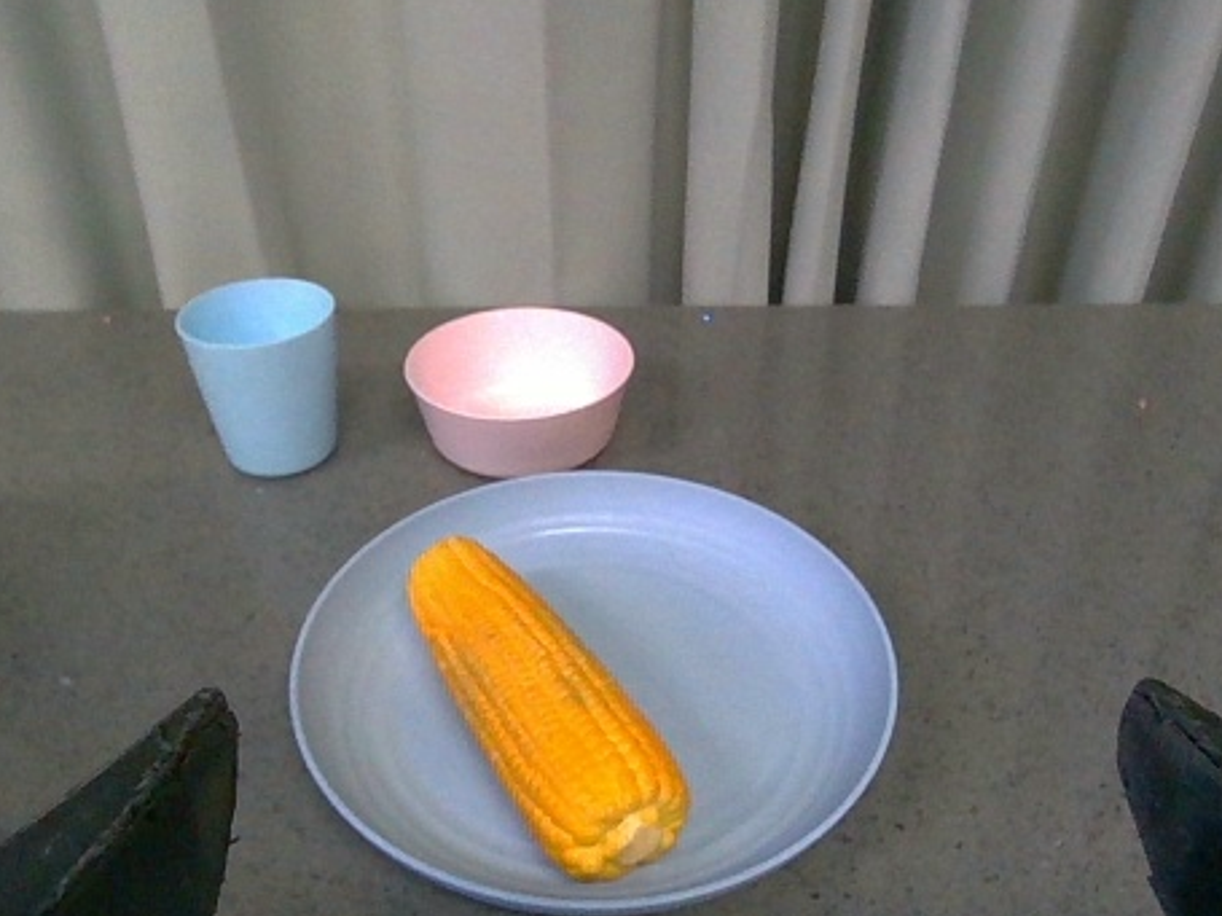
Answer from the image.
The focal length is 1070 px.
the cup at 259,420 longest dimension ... 10 cm.
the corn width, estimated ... 5 cm.
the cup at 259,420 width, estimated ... 7 cm.
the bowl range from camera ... 61 cm.
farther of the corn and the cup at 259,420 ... The cup.
